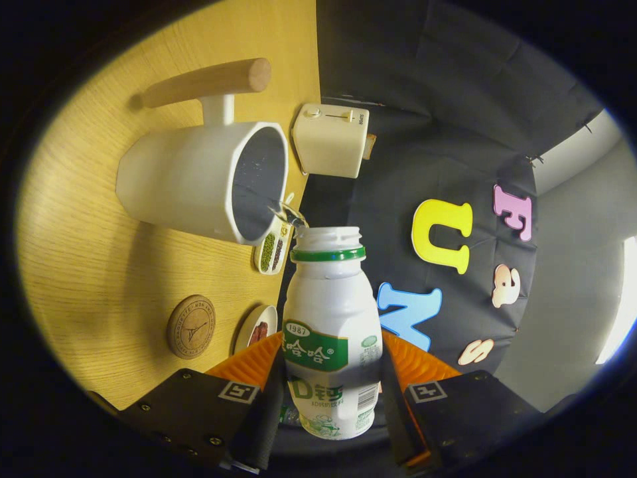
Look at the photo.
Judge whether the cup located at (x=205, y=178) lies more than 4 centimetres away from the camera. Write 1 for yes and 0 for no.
1
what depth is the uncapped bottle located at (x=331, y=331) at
The uncapped bottle located at (x=331, y=331) sits about 9.0 centimetres away.
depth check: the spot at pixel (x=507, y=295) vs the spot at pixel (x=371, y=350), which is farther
Looks like the spot at pixel (x=507, y=295).
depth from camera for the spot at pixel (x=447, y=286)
Somewhere near 69.6 centimetres.
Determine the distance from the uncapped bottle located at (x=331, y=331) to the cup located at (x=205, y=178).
I'd say 9.7 centimetres.
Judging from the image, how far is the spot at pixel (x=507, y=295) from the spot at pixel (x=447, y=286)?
I'd say 37.2 centimetres.
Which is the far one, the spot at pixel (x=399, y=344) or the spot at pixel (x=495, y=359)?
Farther: the spot at pixel (x=495, y=359)
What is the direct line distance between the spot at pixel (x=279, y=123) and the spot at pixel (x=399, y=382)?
It comes to 44.0 centimetres.
